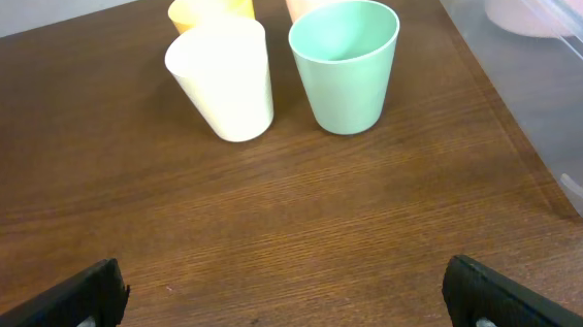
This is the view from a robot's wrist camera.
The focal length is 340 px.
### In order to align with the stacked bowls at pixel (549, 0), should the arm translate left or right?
Right

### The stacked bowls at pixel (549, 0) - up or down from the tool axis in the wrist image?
Up

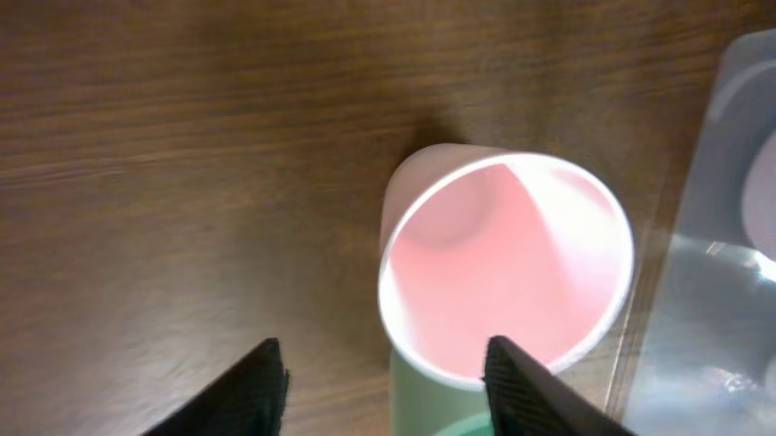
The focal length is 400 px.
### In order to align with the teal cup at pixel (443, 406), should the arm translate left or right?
Right

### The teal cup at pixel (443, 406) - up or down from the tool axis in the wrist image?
Down

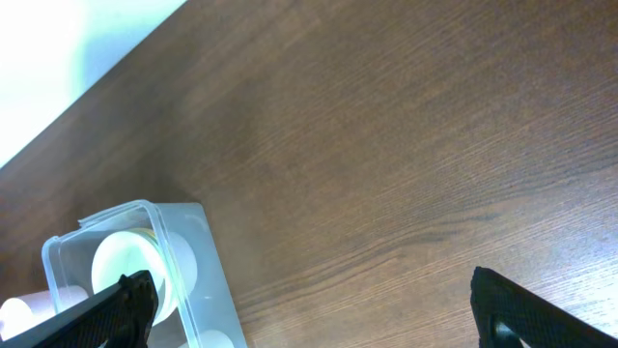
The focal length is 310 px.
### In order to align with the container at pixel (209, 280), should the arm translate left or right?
Left

